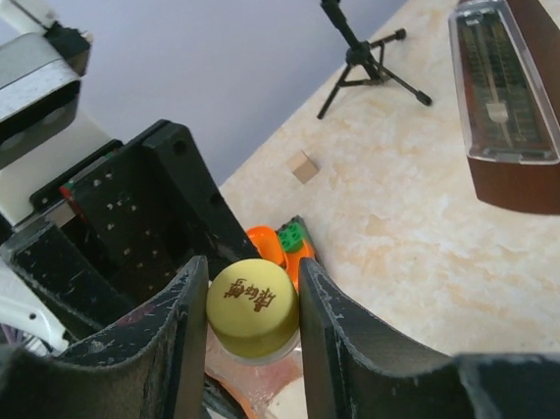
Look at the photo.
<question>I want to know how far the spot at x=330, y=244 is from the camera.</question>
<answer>525 mm</answer>
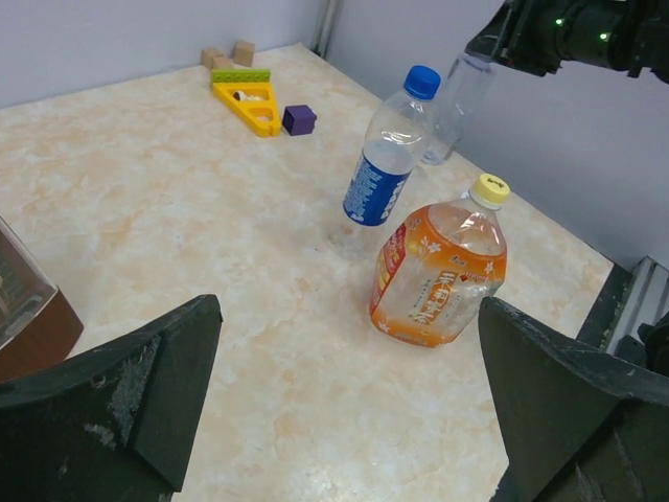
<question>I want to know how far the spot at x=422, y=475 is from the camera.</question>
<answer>403 mm</answer>
